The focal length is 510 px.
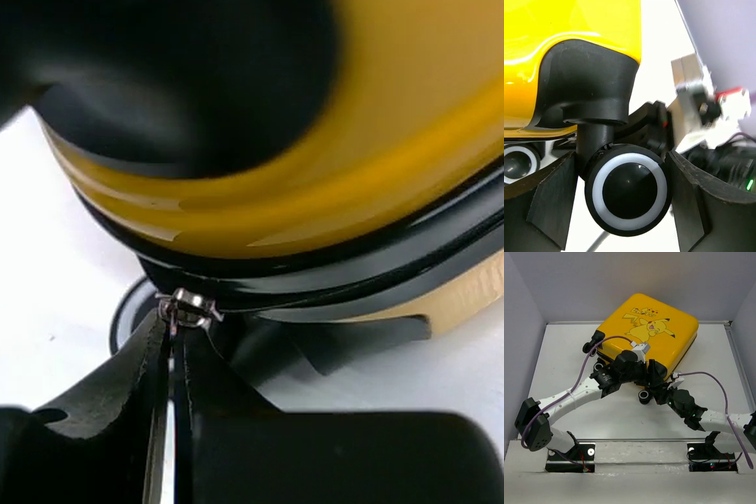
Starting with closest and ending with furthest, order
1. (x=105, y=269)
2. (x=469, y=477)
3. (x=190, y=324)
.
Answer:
1. (x=469, y=477)
2. (x=190, y=324)
3. (x=105, y=269)

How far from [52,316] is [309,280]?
0.670ft

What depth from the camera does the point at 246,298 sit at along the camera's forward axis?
139mm

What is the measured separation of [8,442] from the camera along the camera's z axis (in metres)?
0.029

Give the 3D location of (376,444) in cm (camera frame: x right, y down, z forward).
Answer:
(0.7, 1.2, 3.2)

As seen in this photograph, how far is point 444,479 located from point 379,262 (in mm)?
103

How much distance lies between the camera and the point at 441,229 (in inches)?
5.15

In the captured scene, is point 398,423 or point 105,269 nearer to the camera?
point 398,423

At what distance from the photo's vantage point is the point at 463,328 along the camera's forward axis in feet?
0.687

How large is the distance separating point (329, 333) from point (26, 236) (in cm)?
22.1

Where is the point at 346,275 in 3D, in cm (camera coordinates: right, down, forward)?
(2.3, 0.6, 13.2)

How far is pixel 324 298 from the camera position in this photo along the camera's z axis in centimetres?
14.1

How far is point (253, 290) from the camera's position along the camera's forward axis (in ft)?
0.445

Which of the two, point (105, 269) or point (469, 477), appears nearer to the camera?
point (469, 477)

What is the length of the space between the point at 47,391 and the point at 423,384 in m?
0.191

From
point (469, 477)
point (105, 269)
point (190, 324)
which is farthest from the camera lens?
point (105, 269)

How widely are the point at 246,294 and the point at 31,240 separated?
228 mm

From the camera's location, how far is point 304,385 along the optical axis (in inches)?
8.71

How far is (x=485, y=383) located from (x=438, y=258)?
85 mm

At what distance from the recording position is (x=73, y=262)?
0.295 metres

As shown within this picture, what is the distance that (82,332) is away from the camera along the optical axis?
27.4cm

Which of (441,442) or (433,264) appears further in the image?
(433,264)

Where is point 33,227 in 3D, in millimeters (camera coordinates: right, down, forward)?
(-145, -16, 319)
